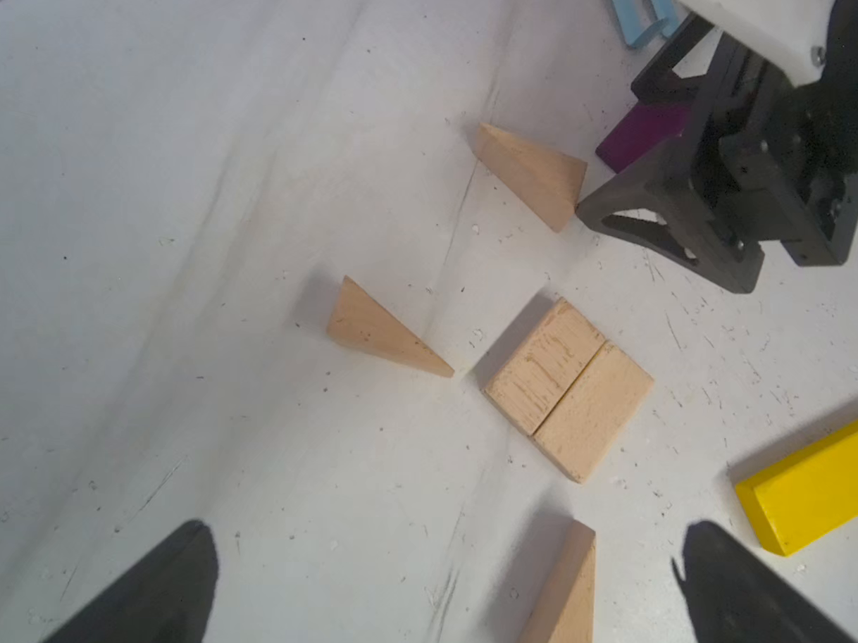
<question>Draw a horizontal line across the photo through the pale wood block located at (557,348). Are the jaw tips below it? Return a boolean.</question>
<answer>True</answer>
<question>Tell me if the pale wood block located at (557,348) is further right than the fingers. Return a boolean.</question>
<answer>True</answer>
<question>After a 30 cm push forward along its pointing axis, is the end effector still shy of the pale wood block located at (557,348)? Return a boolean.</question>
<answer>False</answer>
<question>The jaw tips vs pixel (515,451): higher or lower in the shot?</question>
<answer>Lower</answer>
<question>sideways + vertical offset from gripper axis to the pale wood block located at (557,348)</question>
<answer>Right by 5.0 cm, down by 4.3 cm</answer>
